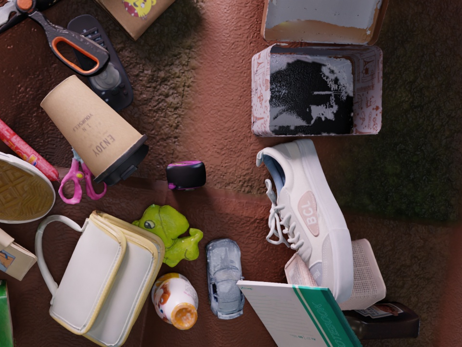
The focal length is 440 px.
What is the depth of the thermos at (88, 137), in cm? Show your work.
Opposite edges: (46, 94), (134, 170)
Real size across the line of sight: about 15.4 cm
Apparent size = sqrt((134 - 46)^2 + (170 - 94)^2) = 116 px
Depth = focal length * real size / apparent size = 440 * 15.4 / 116 = 58.4 cm
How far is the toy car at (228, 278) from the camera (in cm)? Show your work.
Opposite edges: (221, 238), (228, 319)
Real size across the line of sight: about 12.4 cm
Apparent size = sqrt((228 - 221)^2 + (319 - 238)^2) = 81 px
Depth = focal length * real size / apparent size = 440 * 12.4 / 81 = 67.4 cm
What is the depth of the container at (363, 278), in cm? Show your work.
Opposite edges: (288, 283), (377, 263)
Real size across the line of sight: about 13.7 cm
Apparent size = sqrt((377 - 288)^2 + (283 - 263)^2) = 91 px
Depth = focal length * real size / apparent size = 440 * 13.7 / 91 = 66.2 cm
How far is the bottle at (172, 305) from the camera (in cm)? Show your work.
Opposite edges: (177, 272), (177, 328)
Real size across the line of sight: about 7.8 cm
Apparent size = 328 - 272 = 56 px
Depth = focal length * real size / apparent size = 440 * 7.8 / 56 = 61.3 cm
